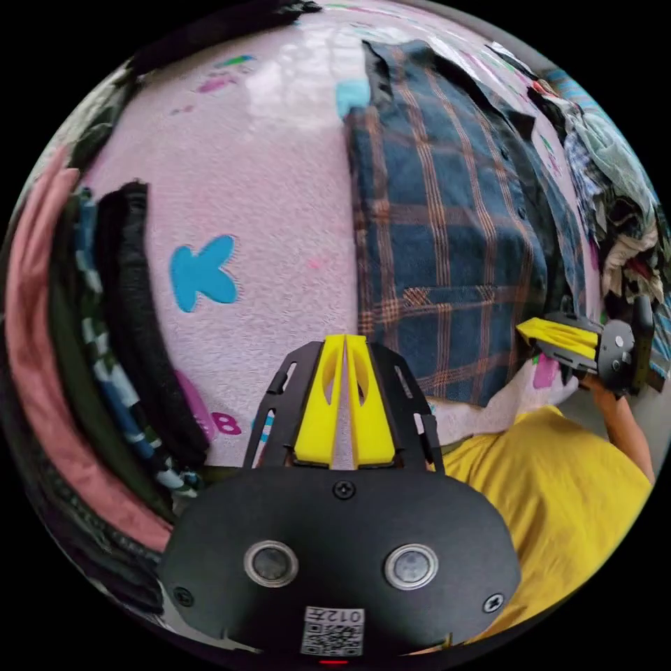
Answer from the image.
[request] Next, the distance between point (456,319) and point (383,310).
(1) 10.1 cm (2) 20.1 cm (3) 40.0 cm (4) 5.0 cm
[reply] 1
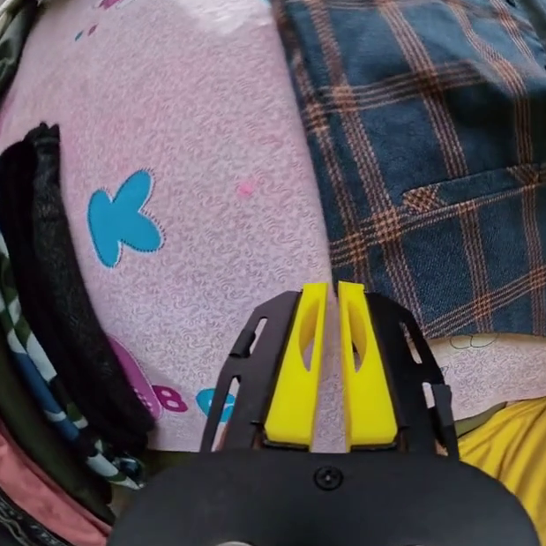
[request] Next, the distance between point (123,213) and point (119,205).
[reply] 0.8 cm.
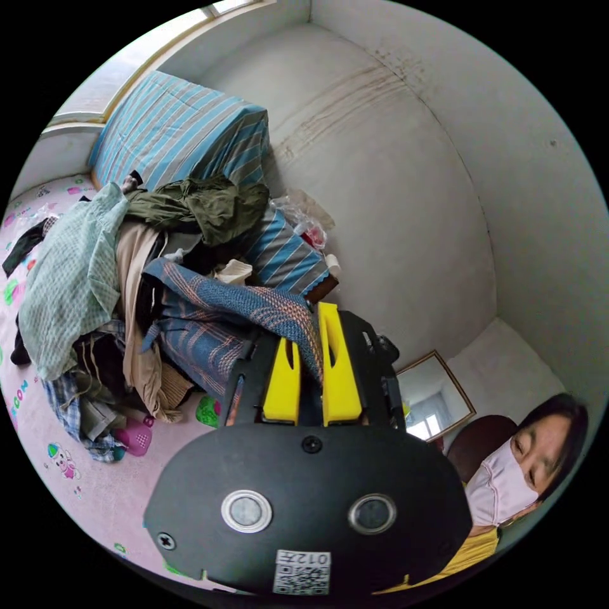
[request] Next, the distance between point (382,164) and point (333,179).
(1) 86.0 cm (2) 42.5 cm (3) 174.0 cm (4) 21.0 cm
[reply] 2
